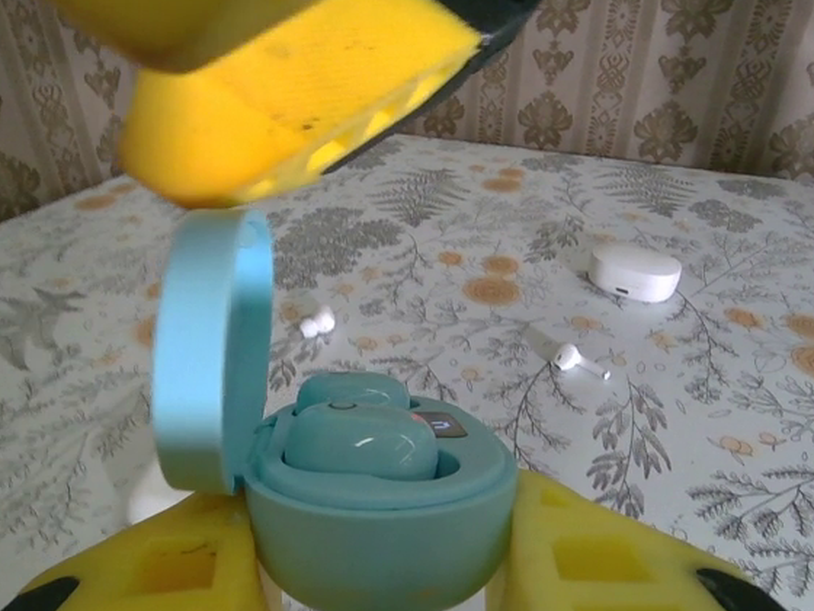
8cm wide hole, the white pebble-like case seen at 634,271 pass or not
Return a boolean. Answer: true
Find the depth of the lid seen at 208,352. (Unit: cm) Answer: around 6cm
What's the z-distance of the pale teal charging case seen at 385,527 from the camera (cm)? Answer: around 6cm
